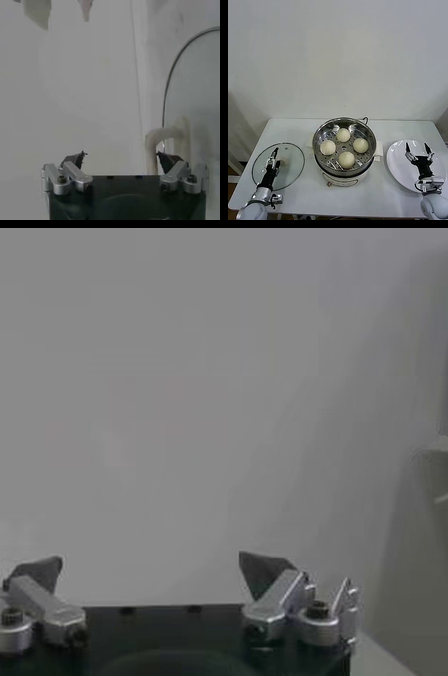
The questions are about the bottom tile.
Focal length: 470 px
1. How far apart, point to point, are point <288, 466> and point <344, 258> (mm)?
249 millimetres.
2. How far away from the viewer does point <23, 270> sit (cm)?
47.8 centimetres.
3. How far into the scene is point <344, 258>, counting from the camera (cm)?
57.9 centimetres.
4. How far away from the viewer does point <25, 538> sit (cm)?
49.1 centimetres.
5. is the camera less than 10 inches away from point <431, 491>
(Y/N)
N.
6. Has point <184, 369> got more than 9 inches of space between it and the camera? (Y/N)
Y.
